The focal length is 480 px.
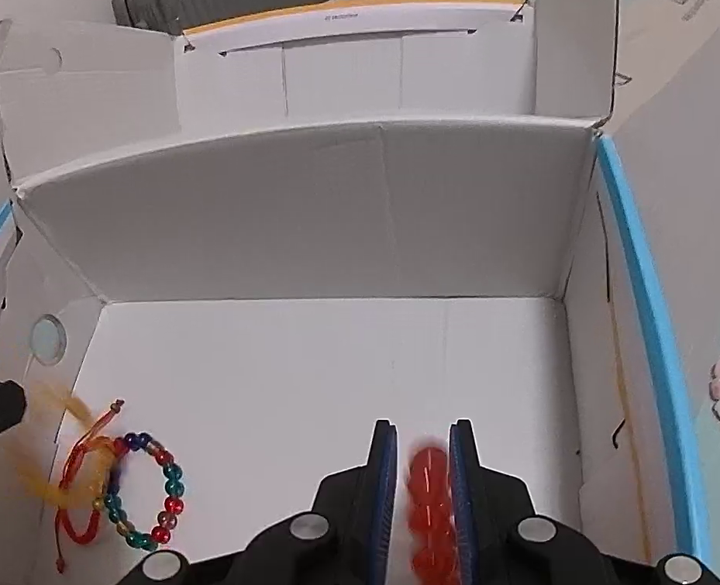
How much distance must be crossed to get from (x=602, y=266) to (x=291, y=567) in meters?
0.16

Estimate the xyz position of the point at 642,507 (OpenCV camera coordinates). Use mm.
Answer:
(83, 65, 114)

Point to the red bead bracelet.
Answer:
[434,521]

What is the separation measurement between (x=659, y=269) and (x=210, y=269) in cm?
28.3

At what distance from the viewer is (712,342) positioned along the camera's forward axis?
0.731ft

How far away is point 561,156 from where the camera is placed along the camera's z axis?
0.610 ft

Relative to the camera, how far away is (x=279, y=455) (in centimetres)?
23.9

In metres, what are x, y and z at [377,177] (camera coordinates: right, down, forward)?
(0.007, -0.052, 0.215)

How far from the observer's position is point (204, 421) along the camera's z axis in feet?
0.85

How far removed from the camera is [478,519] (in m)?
0.07

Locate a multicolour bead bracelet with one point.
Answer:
(143,490)

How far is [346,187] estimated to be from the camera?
0.725 feet

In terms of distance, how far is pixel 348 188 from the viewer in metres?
0.22

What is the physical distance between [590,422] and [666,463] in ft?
0.30

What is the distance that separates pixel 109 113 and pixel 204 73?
120 mm

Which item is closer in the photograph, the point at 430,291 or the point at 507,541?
the point at 507,541

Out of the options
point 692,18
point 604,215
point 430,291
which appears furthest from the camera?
point 692,18

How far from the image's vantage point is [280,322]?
0.29m

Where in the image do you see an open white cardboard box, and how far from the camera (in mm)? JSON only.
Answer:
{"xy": [337, 218], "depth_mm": 238}

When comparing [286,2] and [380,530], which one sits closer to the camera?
[380,530]
